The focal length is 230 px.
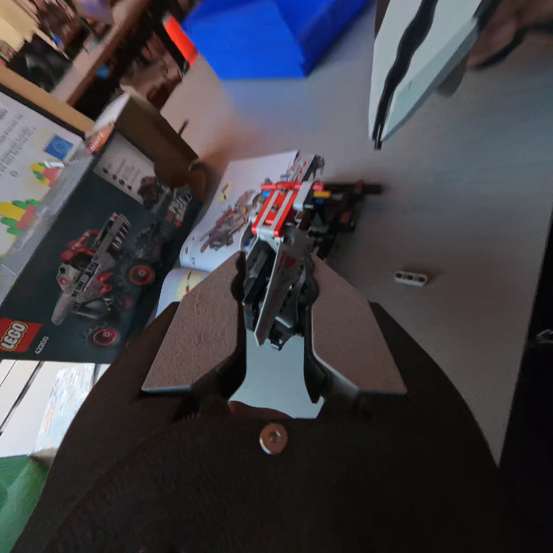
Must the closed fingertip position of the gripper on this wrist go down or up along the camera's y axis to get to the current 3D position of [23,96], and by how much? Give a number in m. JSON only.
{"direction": "up", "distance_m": 0.233}

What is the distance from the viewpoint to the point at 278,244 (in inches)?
6.65

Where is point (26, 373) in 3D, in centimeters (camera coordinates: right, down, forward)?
(-46.5, 18.0, 43.1)

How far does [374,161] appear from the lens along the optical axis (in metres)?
0.254

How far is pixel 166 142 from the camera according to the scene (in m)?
0.383

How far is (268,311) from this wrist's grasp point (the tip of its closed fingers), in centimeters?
4.0

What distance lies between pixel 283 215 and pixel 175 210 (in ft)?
0.772

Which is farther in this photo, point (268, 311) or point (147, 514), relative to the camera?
point (268, 311)

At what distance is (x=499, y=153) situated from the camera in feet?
0.654

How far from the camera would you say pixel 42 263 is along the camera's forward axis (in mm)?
228

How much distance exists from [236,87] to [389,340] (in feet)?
1.899

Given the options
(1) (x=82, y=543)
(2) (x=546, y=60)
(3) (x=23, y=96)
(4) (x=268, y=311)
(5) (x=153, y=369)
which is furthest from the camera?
(3) (x=23, y=96)

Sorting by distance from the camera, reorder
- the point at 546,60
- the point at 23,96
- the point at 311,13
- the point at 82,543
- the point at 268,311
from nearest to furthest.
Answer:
the point at 82,543 < the point at 268,311 < the point at 546,60 < the point at 23,96 < the point at 311,13

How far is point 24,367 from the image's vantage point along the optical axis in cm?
44.3

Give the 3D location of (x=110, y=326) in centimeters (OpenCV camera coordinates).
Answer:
(-20.6, 6.2, 28.8)

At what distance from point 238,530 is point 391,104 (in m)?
0.209

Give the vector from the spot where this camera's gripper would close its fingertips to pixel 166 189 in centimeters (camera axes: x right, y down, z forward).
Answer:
(-14.9, -10.3, 16.4)

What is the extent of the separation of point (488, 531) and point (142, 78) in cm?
460.6

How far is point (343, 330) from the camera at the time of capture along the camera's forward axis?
8.1cm

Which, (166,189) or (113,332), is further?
(166,189)

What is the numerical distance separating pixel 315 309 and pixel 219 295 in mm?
40

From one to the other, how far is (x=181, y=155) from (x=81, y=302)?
0.294m

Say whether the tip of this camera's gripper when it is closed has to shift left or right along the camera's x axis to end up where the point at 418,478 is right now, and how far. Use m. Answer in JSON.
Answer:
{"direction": "right", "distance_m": 0.027}

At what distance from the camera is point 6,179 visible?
12.15 inches

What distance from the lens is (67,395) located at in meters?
0.349

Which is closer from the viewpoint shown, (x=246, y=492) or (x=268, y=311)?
(x=246, y=492)

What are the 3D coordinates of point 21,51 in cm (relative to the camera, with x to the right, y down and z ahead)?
(-195.3, -172.0, 177.5)
